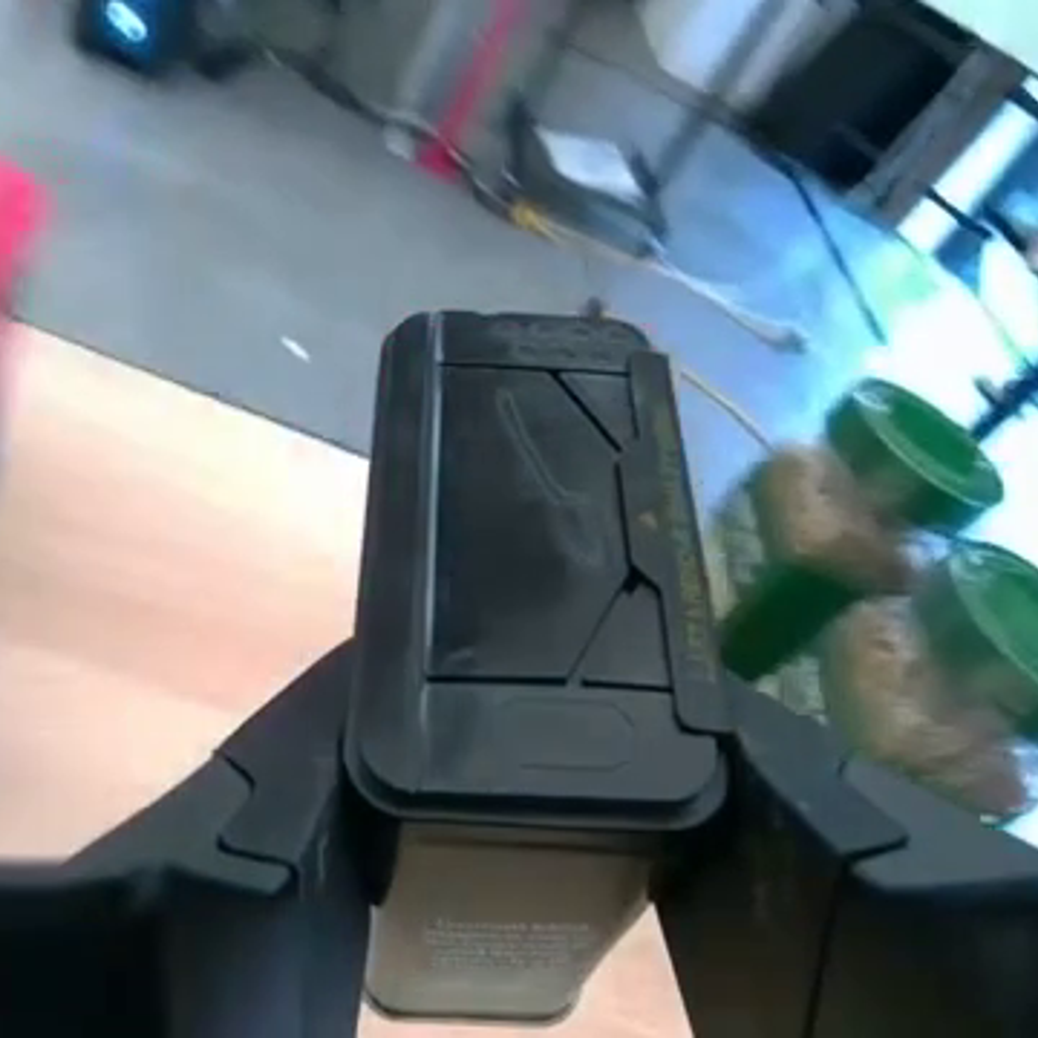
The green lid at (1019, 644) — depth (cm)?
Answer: 18.4 centimeters.
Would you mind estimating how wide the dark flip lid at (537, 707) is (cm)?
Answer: 3.1 centimeters.
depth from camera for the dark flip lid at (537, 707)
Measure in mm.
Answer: 76 millimeters.
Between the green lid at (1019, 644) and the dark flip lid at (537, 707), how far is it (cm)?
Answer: 15.4 centimeters.
